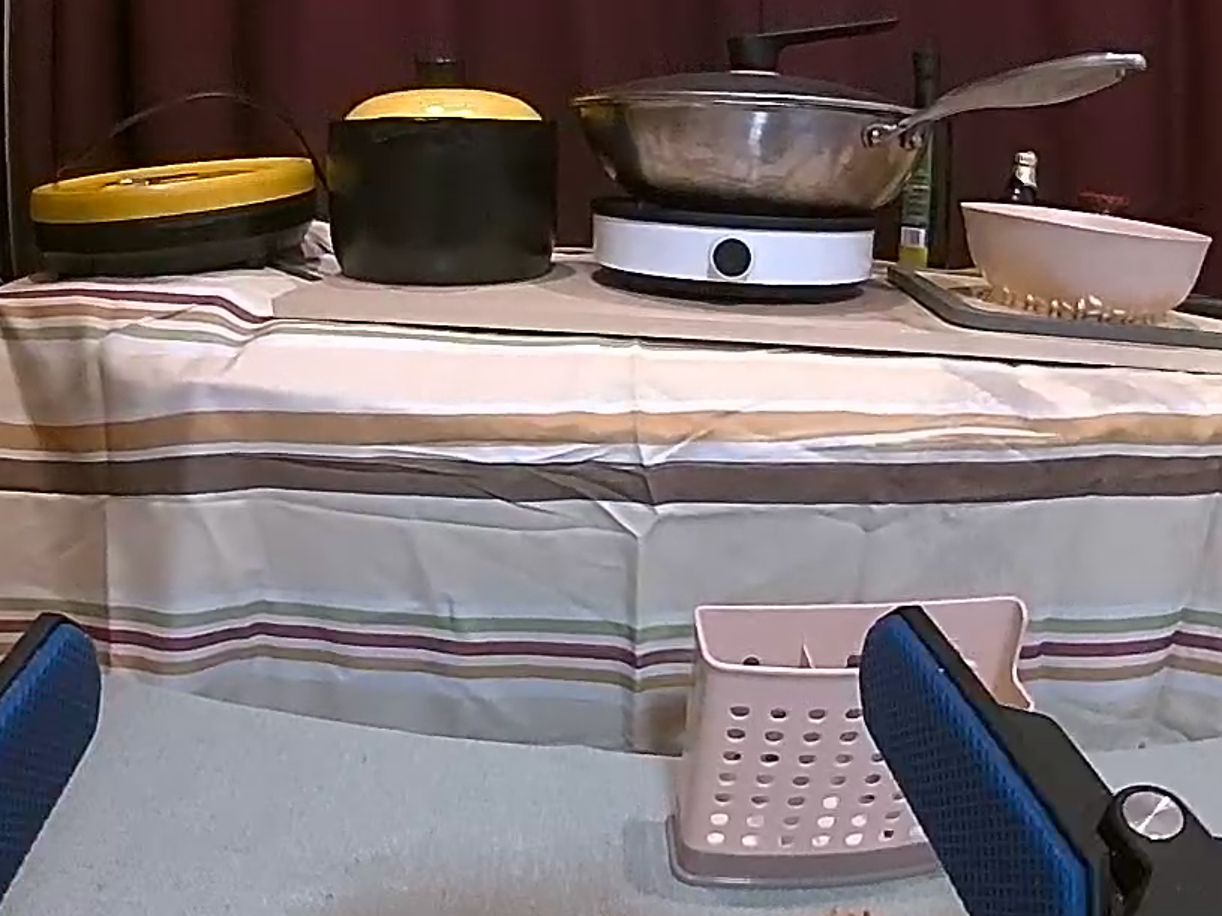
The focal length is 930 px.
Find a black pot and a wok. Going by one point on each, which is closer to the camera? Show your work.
Black pot: pixel (444, 191), depth ≈ 79.0 cm
Wok: pixel (751, 146), depth ≈ 67.2 cm
Comparison: 67.2 < 79.0
Answer: wok
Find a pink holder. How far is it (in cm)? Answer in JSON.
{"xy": [796, 775], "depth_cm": 41.5}
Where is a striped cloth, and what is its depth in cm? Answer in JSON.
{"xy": [631, 505], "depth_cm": 62.4}
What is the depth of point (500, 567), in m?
0.657
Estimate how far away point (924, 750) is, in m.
0.092
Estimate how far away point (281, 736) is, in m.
0.574
